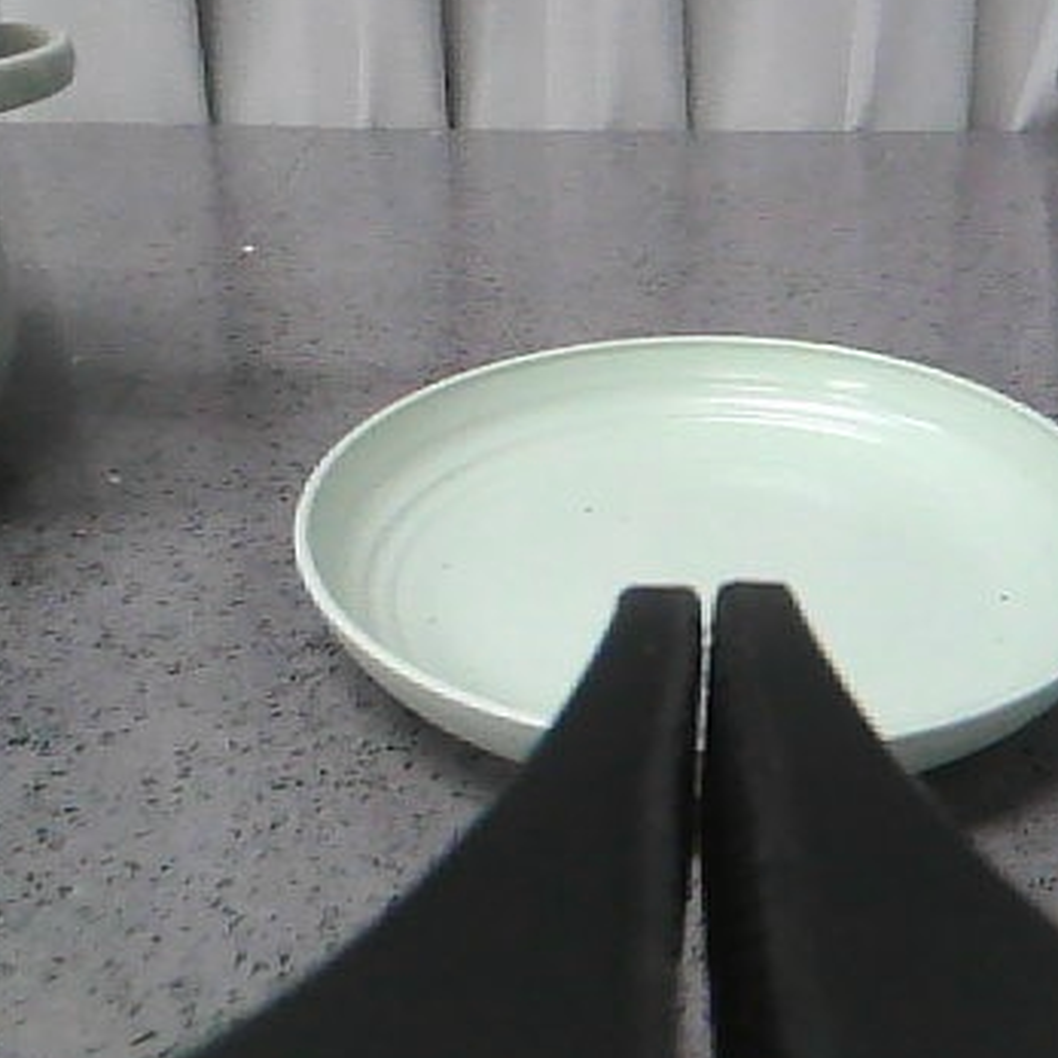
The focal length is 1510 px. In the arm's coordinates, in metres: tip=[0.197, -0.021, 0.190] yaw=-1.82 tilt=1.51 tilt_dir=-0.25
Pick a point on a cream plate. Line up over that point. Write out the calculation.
Cream plate: at (958, 547)
Spot straight below the gripper: below the picture
Offset right in the picture ~ 0.065 m
Offset up in the picture ~ 0.230 m
Picture right, in the arm's axes = (cos(yaw), sin(yaw)) = (cos(-1.82), sin(-1.82)) = (-0.247, -0.969)
Picture up, in the arm's axes = (-sin(yaw), cos(yaw)) = (0.969, -0.247)
Move = offset right * picture right + offset up * picture up = 0.065 * (-0.247, -0.969) + 0.230 * (0.969, -0.247) = (0.207, -0.120) m
Target = tip + move = (0.197, -0.021) + (0.207, -0.120) = (0.404, -0.141) m
Length of the move = sqrt(0.207**2 + (-0.120)**2) = 0.239 m
Already lined up (within 0.02 m)? 0.239 >= 0.02, so no
